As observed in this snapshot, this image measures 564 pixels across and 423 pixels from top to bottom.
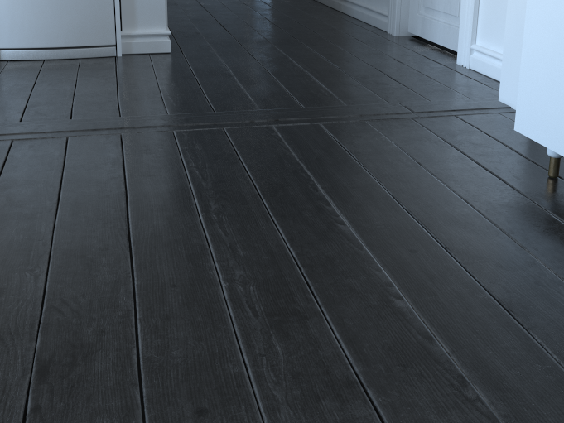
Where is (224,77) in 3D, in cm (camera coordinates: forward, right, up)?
(321, -26, 60)

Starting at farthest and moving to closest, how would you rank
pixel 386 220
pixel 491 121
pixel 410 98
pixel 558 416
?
pixel 410 98, pixel 491 121, pixel 386 220, pixel 558 416

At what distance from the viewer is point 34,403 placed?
1.16m

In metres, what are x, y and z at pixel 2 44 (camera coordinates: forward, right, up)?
(3.45, -1.37, 0.81)

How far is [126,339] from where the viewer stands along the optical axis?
1.32 meters

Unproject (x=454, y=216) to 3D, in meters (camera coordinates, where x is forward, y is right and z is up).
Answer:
(1.84, 0.42, -0.01)

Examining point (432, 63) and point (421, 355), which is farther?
point (432, 63)

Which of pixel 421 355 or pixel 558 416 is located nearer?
pixel 558 416

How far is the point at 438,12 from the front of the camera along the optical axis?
386 centimetres

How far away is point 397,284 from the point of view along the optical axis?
60.1 inches

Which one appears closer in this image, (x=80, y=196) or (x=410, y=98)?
(x=80, y=196)

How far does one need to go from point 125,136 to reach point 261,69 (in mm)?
1146

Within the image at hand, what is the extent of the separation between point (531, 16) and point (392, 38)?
2.28m

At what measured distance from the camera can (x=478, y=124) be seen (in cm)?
258

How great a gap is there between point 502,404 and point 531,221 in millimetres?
738

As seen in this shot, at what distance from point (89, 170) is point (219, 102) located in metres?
0.84

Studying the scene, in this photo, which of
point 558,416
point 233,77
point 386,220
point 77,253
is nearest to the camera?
point 558,416

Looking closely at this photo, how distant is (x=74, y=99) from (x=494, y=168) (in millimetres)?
1611

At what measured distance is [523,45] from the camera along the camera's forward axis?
2005 mm

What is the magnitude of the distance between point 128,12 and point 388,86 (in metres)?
1.42

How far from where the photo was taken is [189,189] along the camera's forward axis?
6.48 feet

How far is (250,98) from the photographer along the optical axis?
9.41 ft

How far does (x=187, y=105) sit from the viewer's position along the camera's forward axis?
2763 millimetres
